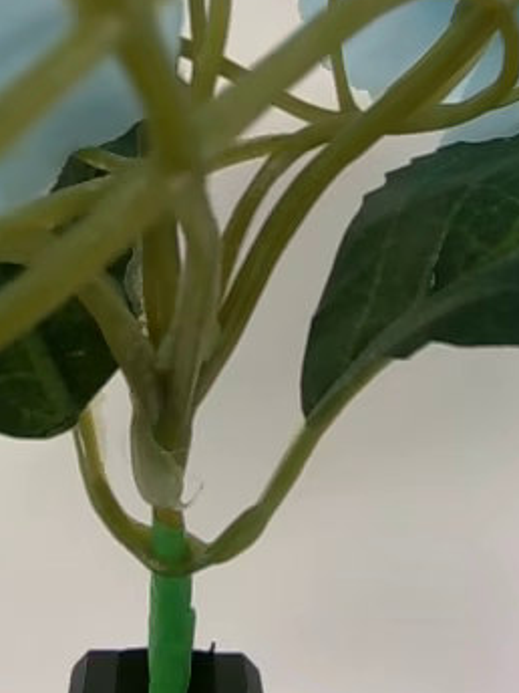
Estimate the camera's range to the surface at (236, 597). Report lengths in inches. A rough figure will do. 12in
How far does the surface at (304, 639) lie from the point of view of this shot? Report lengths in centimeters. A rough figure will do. 31cm
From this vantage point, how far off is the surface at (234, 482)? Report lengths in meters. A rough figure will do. 0.29m
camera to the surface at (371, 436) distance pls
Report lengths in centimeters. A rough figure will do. 30cm
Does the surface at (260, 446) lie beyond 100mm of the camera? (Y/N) Y
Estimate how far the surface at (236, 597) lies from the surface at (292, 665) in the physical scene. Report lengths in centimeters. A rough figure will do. 4cm
